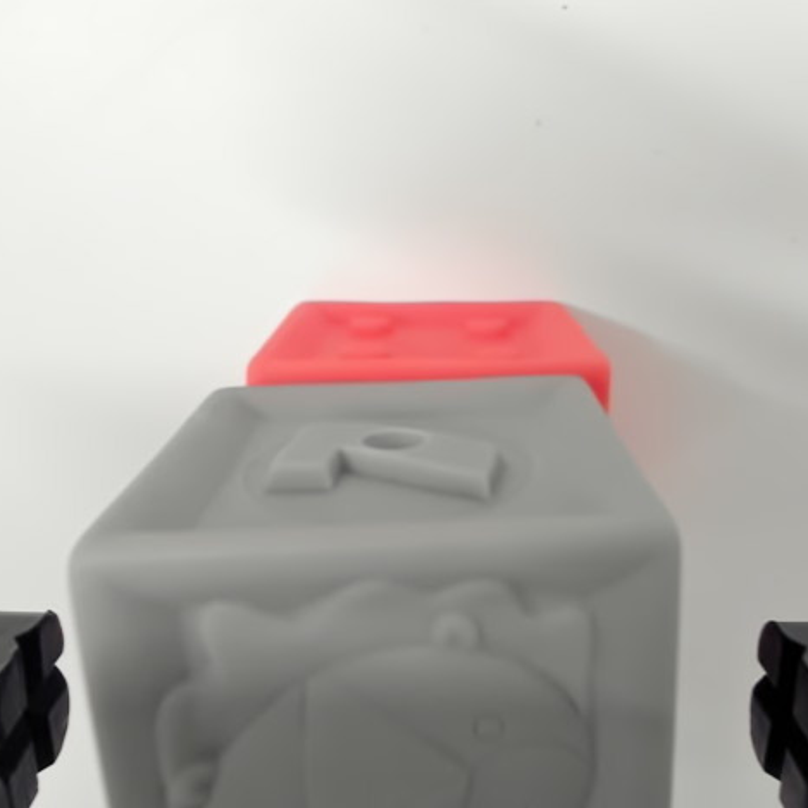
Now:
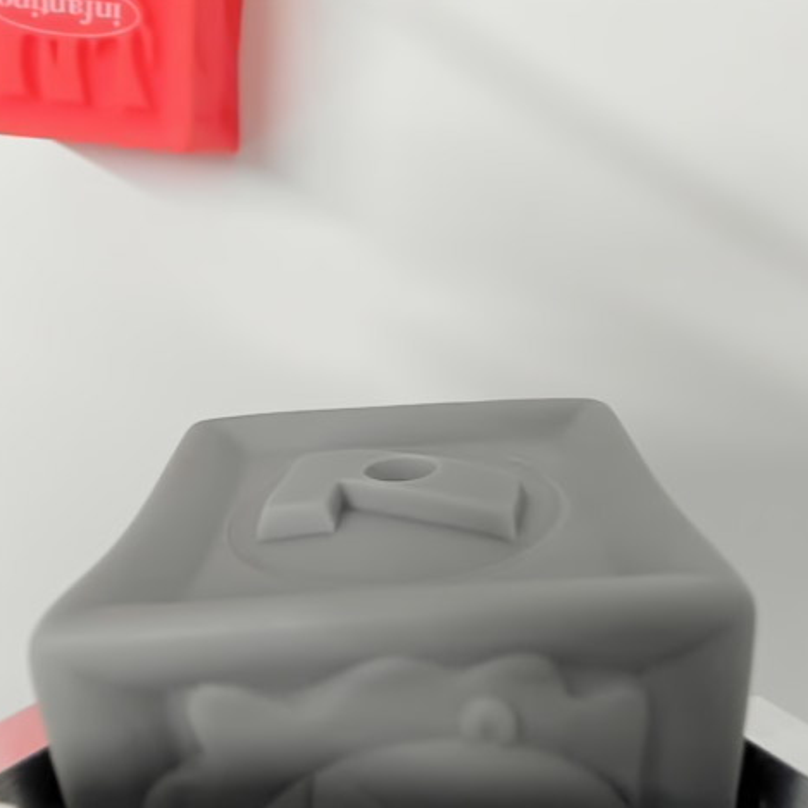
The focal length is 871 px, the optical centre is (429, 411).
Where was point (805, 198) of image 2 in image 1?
out of view
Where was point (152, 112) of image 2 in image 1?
hidden
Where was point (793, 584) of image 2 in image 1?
out of view
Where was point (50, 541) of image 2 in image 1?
out of view
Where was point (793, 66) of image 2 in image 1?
out of view
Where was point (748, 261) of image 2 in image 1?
out of view
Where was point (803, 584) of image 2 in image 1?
out of view
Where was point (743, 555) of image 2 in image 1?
out of view
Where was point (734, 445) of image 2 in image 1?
out of view
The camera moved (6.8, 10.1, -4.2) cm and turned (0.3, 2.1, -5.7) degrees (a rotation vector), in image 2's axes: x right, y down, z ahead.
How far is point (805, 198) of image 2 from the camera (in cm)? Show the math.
Same point in image 1: out of view, so can't triangulate
Estimated depth ≈ 23.9 cm
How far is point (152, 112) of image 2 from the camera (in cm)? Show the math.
Same point in image 1: hidden, so can't triangulate
Estimated depth ≈ 18.4 cm
